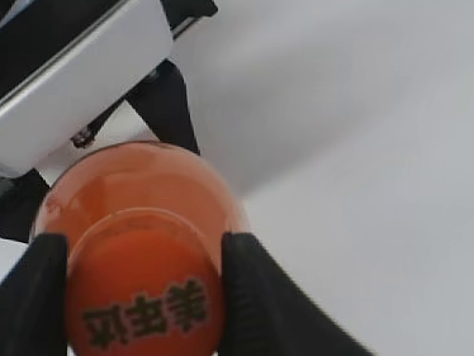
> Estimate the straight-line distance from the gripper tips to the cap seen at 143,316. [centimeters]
around 1.7 cm
